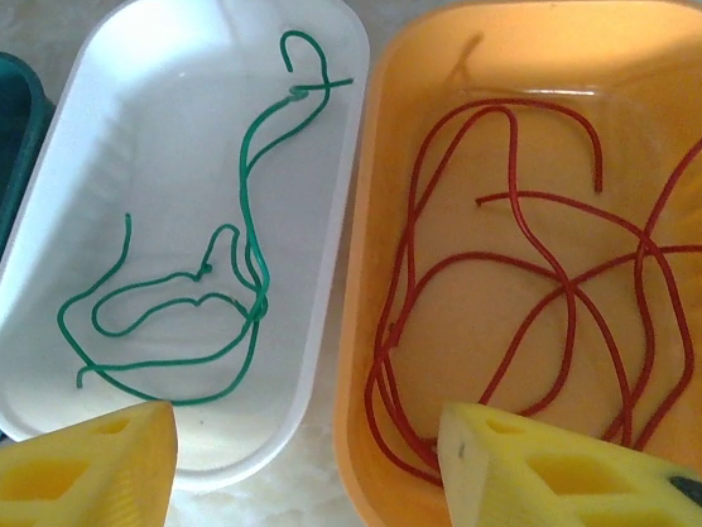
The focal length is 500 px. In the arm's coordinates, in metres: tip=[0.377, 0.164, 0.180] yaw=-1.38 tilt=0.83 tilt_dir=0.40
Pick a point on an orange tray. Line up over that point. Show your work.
Orange tray: at (355, 349)
Spot straight below the gripper: (371, 423)
Error right in the picture ≈ -0.003 m
Error up in the picture ≈ 0.028 m
Picture right, in the arm's axes = (cos(yaw), sin(yaw)) = (cos(-1.38), sin(-1.38)) = (0.190, -0.982)
Picture up, in the arm's axes = (-sin(yaw), cos(yaw)) = (0.982, 0.190)
Move = error right × picture right + error up × picture up = -0.003 × (0.190, -0.982) + 0.028 × (0.982, 0.190) = (0.027, 0.008) m
Goal = tip + move = (0.377, 0.164) + (0.027, 0.008) = (0.404, 0.172) m
Distance to move = √(0.027² + 0.008²) = 0.028 m
Lined up before the move (within 0.02 m)? 0.028 ≥ 0.02, so no
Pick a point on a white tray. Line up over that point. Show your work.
White tray: at (28, 286)
Spot straight below the gripper: (371, 423)
Error right in the picture ≈ -0.169 m
Error up in the picture ≈ 0.066 m
Picture right, in the arm's axes = (cos(yaw), sin(yaw)) = (cos(-1.38), sin(-1.38)) = (0.190, -0.982)
Picture up, in the arm's axes = (-sin(yaw), cos(yaw)) = (0.982, 0.190)
Move = error right × picture right + error up × picture up = -0.169 × (0.190, -0.982) + 0.066 × (0.982, 0.190) = (0.033, 0.178) m
Goal = tip + move = (0.377, 0.164) + (0.033, 0.178) = (0.410, 0.342) m
Distance to move = √(0.033² + 0.178²) = 0.181 m
Lined up before the move (within 0.02 m)? 0.181 ≥ 0.02, so no
